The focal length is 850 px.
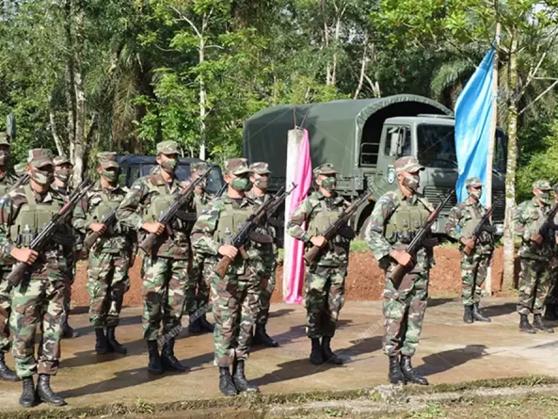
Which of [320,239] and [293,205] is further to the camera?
[293,205]

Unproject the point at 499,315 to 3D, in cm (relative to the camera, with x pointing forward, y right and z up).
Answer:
(1167, 305, -147)

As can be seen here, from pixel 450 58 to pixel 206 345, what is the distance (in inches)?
1037

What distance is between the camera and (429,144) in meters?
15.6

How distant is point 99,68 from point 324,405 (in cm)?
1863

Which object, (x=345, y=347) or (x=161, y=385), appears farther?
(x=345, y=347)

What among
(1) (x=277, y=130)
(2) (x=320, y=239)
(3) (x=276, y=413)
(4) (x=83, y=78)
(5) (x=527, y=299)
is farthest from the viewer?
(4) (x=83, y=78)

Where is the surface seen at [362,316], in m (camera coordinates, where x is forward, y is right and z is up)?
(11.37, 1.13, -1.44)

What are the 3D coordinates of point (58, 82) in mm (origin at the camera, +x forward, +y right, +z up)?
(24826, -6435, 3713)

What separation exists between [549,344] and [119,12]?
14538 mm

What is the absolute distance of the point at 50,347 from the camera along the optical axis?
6.18 m

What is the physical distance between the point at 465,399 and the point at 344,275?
69.7 inches

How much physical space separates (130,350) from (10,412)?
2.70 m

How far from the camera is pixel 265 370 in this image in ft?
25.4

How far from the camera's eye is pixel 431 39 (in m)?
13.5

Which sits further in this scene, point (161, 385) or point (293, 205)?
point (293, 205)

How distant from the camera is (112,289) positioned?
854 centimetres

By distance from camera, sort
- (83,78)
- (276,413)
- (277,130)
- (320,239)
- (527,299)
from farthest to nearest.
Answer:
(83,78), (277,130), (527,299), (320,239), (276,413)

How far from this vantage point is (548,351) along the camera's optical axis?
9.10m

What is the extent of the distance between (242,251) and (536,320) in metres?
5.21

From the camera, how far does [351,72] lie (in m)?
36.2

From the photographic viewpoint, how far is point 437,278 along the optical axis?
1491 centimetres

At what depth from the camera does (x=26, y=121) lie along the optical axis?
3190cm
